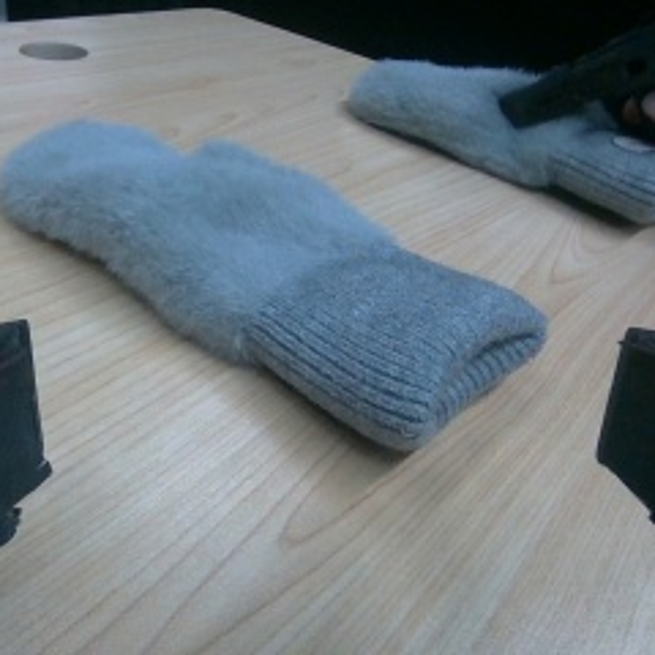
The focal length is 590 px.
**Question:** Suppose a straight sweep across the picture passes the grey fluffy mitten @ (263,266) and then the grey knit cuff @ (391,334). Does it end on the right or left side? Format: JSON
**Answer:** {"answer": "right"}

**Question:** If you rotated the image a full 360 degrees, which side of the grey fluffy mitten @ (263,266) would the grey knit cuff @ (391,334) be on, left or right? Format: JSON
**Answer:** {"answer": "right"}

